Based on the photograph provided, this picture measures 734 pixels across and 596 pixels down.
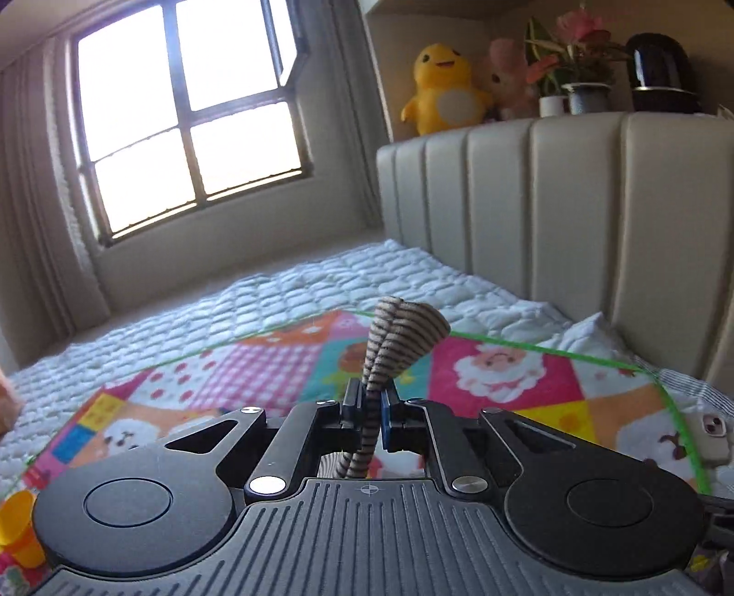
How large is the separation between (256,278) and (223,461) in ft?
3.520

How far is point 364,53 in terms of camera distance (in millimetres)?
1578

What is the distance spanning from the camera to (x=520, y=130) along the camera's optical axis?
1.664ft

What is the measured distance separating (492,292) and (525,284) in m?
0.079

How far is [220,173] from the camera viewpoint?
1802 mm

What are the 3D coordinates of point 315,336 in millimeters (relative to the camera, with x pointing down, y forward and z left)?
(65, 637, 96)

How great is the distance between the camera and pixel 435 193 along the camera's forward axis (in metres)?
0.830

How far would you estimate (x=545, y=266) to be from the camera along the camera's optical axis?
0.536 meters

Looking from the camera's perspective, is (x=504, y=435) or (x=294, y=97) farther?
(x=294, y=97)

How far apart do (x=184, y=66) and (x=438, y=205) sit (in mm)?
1870

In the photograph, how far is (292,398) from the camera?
19.11 inches

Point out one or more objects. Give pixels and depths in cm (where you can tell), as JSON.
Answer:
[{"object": "window", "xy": [184, 110]}, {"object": "colourful patchwork mat", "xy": [505, 367], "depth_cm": 41.6}, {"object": "yellow cup", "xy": [19, 527]}, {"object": "phone", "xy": [714, 436]}, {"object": "padded cream headboard", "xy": [574, 206], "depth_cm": 44.1}]

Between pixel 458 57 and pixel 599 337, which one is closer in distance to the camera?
pixel 599 337

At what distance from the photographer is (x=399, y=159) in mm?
968

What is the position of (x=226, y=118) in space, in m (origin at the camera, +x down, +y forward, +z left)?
(-1.087, 1.697, 0.825)

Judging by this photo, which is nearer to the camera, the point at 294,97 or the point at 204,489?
the point at 204,489

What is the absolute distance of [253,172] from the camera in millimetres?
1867

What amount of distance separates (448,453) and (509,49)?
125.7 cm
